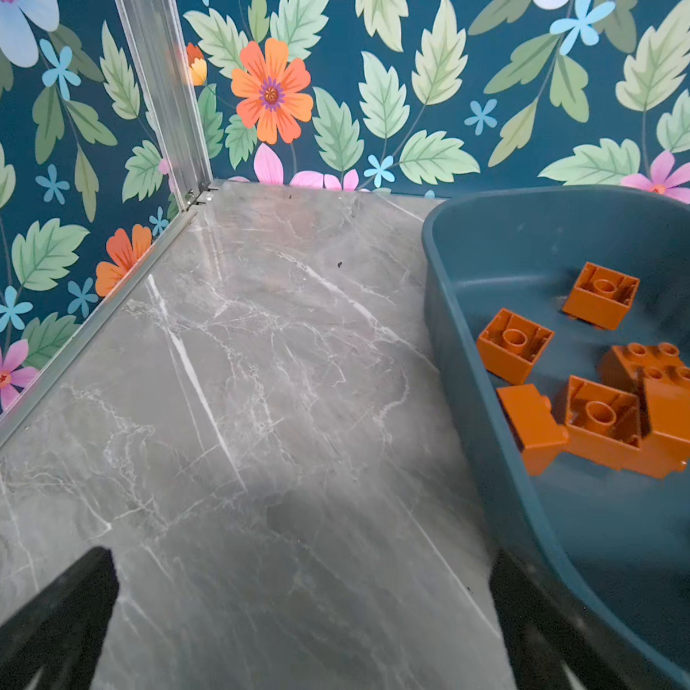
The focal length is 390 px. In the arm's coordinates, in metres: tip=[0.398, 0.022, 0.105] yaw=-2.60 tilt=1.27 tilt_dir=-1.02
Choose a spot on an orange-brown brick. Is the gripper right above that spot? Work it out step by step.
Orange-brown brick: at (542, 437)
Spot straight below the gripper: (317, 652)
Offset right in the picture ≈ 0.107 m
Offset up in the picture ≈ 0.067 m
Picture right, in the arm's axes = (cos(yaw), sin(yaw)) = (cos(-2.60), sin(-2.60)) = (-0.857, -0.516)
Picture up, in the arm's axes = (-sin(yaw), cos(yaw)) = (0.516, -0.857)
Move = offset right · picture right + offset up · picture up = 0.107 · (-0.857, -0.516) + 0.067 · (0.516, -0.857) = (-0.057, -0.113) m
Target = tip + move = (0.398, 0.022) + (-0.057, -0.113) = (0.341, -0.091) m
Length of the move = √((-0.057)² + (-0.113)²) = 0.127 m
Lined up (within 0.02 m)? 0.127 ≥ 0.02, so no
